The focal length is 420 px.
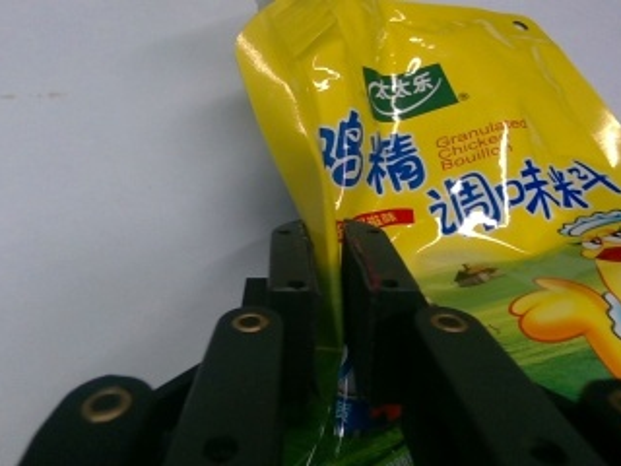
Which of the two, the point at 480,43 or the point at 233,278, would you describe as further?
the point at 480,43

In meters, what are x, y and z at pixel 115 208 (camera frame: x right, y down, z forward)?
(-0.055, -0.007, 0.115)

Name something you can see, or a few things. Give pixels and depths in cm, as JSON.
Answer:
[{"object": "yellow seasoning pouch", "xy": [476, 175], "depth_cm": 11.2}]

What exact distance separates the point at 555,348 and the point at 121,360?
0.303 ft

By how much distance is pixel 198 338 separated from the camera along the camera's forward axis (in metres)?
0.10

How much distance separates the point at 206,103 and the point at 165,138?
19 millimetres

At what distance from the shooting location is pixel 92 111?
0.420ft

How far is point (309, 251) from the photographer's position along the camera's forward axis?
88 millimetres

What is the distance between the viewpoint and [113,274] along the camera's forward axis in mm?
107

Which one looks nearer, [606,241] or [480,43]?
[606,241]

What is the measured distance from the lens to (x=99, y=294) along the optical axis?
10.4 cm

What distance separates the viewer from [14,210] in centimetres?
11.0

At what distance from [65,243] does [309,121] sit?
7.2cm

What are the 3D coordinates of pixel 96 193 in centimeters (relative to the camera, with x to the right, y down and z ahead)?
(-6.1, -1.1, 11.6)

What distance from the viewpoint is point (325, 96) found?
102 mm

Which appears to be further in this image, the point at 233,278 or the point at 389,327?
the point at 233,278

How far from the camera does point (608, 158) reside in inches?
4.84

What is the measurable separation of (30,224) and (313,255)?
7.9cm
